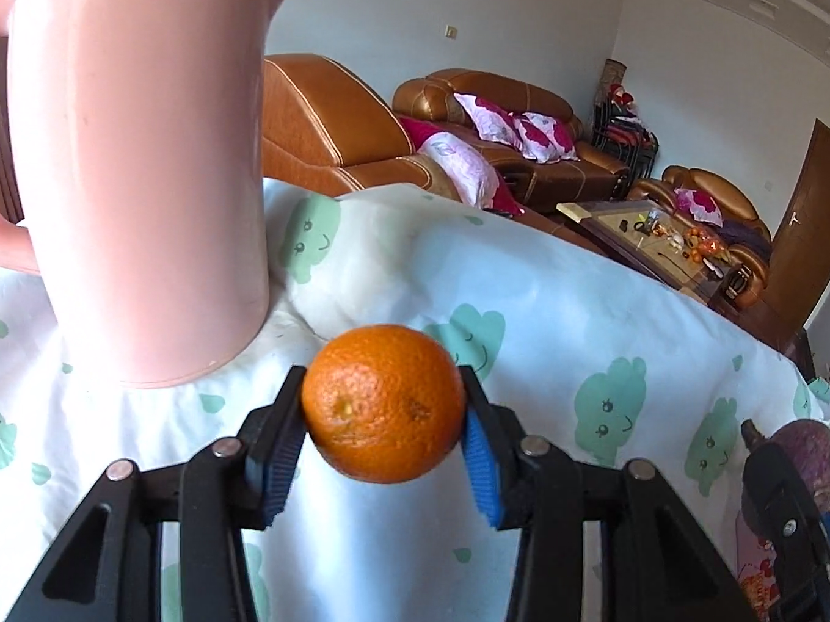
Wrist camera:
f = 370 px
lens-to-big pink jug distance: 7 cm
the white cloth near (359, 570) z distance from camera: 10 cm
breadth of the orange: 4 cm
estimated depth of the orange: 9 cm
